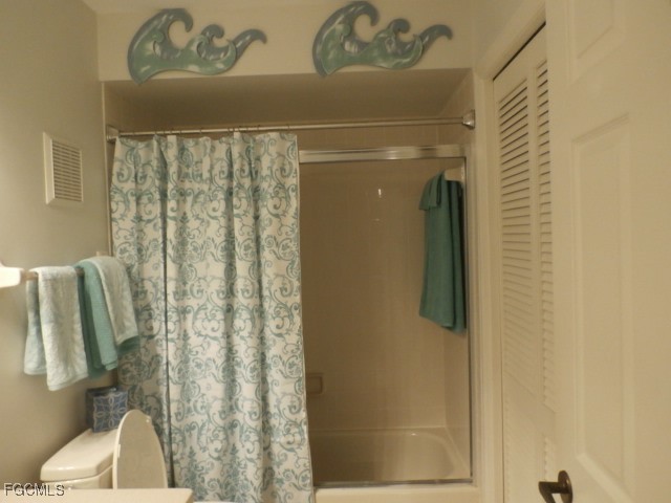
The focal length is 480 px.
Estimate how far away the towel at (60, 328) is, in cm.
151.4
